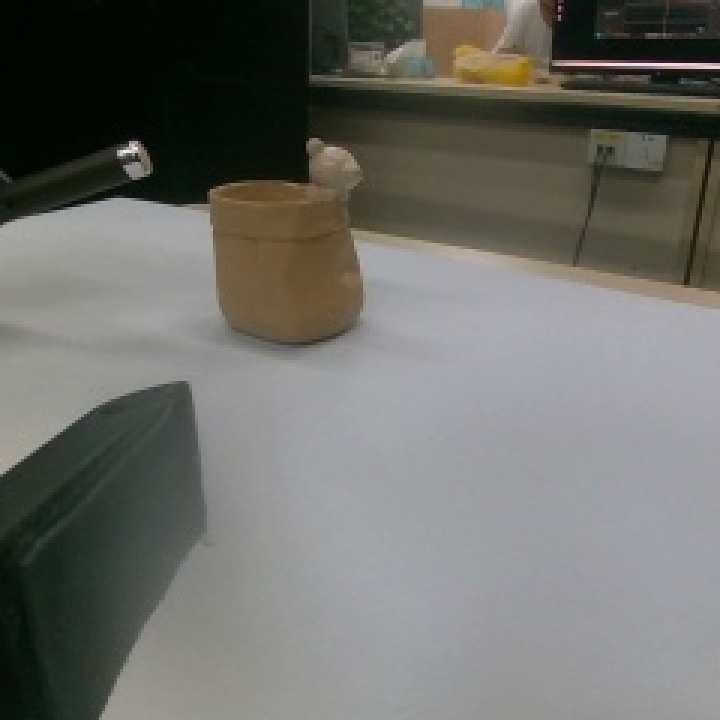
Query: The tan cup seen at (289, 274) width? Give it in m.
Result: 0.075 metres
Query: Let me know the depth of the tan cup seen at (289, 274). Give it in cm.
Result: 34.6 centimetres
